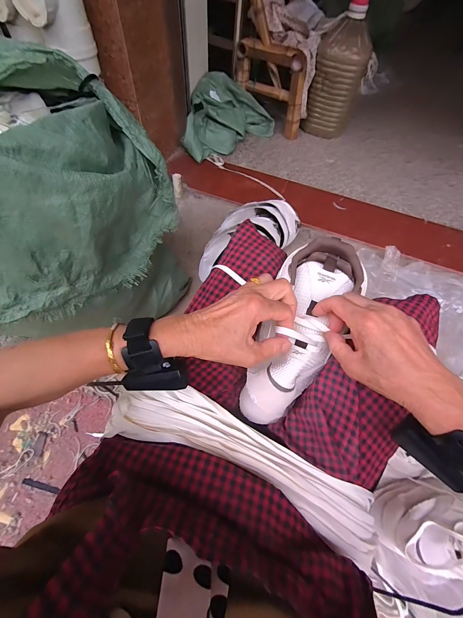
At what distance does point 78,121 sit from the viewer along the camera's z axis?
1.527 ft

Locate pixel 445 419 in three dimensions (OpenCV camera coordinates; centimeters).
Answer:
(17.8, 9.2, 23.2)

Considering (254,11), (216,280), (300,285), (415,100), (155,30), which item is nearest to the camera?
(300,285)

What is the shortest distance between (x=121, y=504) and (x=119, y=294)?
0.493 m

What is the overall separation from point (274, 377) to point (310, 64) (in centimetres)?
125.1

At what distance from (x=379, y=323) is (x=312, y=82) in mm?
1247

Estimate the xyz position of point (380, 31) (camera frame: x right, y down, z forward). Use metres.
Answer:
(0.813, -1.510, 1.514)

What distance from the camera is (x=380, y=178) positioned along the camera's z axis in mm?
1100

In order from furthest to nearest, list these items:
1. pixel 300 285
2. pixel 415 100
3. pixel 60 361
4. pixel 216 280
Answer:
pixel 415 100
pixel 216 280
pixel 300 285
pixel 60 361

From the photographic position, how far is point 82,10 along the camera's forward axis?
657 mm

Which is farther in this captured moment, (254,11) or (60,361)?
(254,11)

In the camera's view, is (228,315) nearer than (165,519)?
No

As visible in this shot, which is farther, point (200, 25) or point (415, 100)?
point (415, 100)

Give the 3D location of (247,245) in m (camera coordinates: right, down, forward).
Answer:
(0.023, -0.094, 0.412)

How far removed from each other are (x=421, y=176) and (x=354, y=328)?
3.987ft

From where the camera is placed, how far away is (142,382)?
0.321 m

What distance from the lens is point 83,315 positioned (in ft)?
1.938

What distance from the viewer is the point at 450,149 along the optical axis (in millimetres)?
1234

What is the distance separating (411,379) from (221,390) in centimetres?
22.5

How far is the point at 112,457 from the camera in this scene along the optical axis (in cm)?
28.9

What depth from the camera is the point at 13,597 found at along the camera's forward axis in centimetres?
14.0

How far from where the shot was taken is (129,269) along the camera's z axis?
631 millimetres

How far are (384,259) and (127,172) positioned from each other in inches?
29.92
